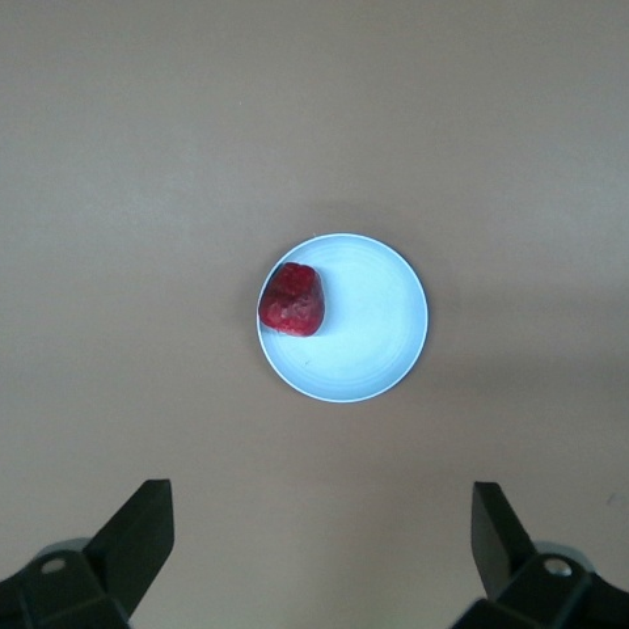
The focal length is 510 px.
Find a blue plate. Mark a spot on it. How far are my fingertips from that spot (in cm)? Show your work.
Where the fingertips would meet: at (322, 512), depth ≈ 16.4 cm
Blue plate: at (366, 346), depth ≈ 61.7 cm
Ahead = object depth − fingertip depth = 61.7 − 16.4 = 45.3 cm
Right of the fingertips ≈ 2.5 cm
Down from the fingertips ≈ -3.0 cm
Distance = √(ahead² + right² + down²) = √(45.3² + 2.5² + (-3.0)²) = 45.5 cm
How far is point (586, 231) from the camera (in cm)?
61.3
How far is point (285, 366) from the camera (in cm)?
61.0
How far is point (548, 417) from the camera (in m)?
0.648
